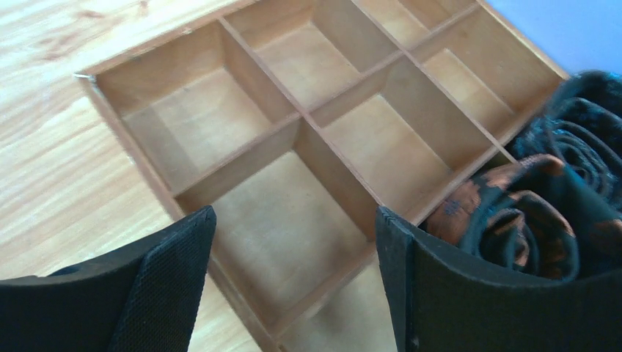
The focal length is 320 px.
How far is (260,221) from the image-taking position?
0.648 ft

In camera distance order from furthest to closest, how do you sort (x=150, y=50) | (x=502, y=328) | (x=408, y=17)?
1. (x=408, y=17)
2. (x=150, y=50)
3. (x=502, y=328)

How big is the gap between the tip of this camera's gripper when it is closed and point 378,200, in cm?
4.7

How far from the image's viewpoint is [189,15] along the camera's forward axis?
0.818 feet

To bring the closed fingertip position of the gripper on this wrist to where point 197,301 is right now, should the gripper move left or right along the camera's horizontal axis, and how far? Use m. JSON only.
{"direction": "left", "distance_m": 0.038}

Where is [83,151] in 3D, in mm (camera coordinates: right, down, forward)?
(-144, -15, 201)

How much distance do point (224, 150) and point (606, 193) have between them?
0.243 meters

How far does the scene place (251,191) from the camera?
0.203m

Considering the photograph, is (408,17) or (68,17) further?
(408,17)

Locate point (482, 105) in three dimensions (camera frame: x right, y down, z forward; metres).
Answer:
(0.141, -0.056, 0.253)

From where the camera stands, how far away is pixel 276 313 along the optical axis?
0.180 meters

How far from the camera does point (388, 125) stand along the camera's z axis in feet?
0.769

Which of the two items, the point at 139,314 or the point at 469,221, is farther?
the point at 469,221

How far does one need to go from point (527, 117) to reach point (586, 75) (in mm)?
40

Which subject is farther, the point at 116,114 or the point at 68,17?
the point at 68,17

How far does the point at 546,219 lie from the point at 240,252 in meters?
0.172

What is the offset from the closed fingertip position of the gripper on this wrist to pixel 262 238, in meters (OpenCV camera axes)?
(-0.022, 0.020, 0.045)

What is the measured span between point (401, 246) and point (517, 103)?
211 mm

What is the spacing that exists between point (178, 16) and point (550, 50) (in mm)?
276

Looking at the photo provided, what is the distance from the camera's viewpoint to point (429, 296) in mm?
83

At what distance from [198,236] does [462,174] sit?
0.141m

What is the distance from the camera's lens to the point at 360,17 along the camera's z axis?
0.216 m

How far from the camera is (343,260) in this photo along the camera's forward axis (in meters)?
0.196

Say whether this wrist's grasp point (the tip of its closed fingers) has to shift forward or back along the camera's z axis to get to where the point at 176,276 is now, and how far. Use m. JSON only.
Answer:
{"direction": "back", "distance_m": 0.045}

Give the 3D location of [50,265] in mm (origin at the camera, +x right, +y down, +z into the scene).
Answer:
(-145, 51, 176)

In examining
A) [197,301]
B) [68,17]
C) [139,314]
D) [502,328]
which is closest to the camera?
[502,328]

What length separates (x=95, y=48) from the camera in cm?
22.7
